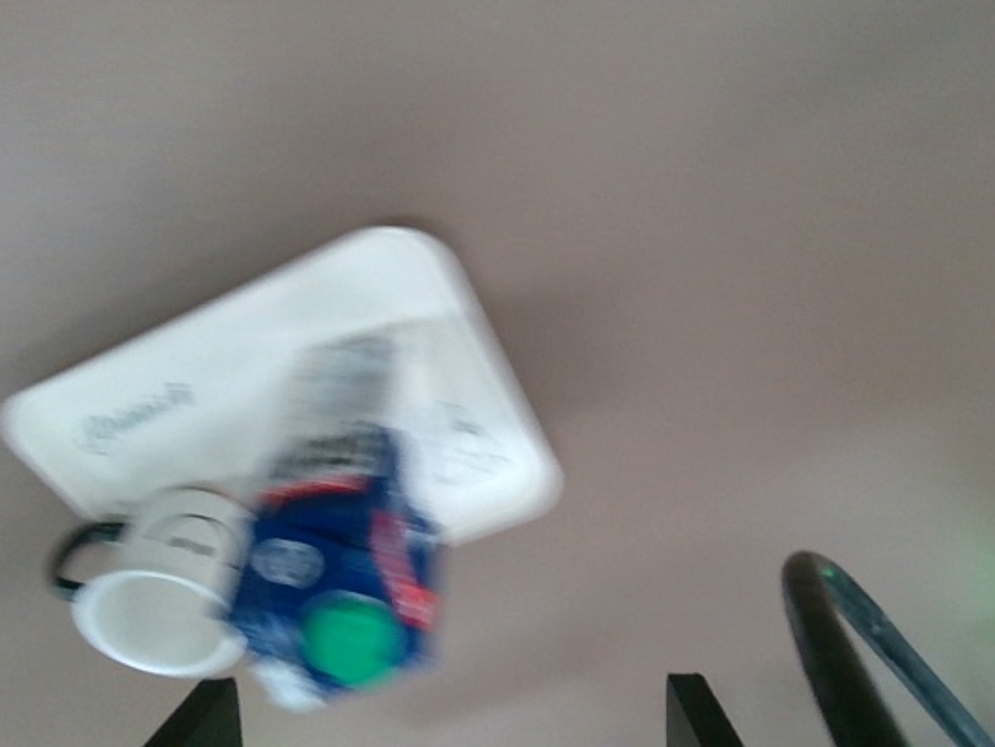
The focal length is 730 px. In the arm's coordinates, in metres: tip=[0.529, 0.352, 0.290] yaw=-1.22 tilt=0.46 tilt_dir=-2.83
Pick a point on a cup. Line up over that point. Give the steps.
Cup: at (150, 611)
Spot straight below the gripper: (483, 243)
Offset right in the image ≈ -0.223 m
Offset up in the image ≈ -0.221 m
Image right, in the arm's axes = (cos(yaw), sin(yaw)) = (cos(-1.22), sin(-1.22)) = (0.344, -0.939)
Image up, in the arm's axes = (-sin(yaw), cos(yaw)) = (0.939, 0.344)
Move = offset right × image right + offset up × image up = -0.223 × (0.344, -0.939) + (-0.221) × (0.939, 0.344) = (-0.284, 0.133) m
Goal = tip + move = (0.529, 0.352) + (-0.284, 0.133) = (0.245, 0.485) m
Length of the move = √((-0.284)² + 0.133²) = 0.314 m
Lined up before moving (within 0.02 m)? 0.314 ≥ 0.02, so no
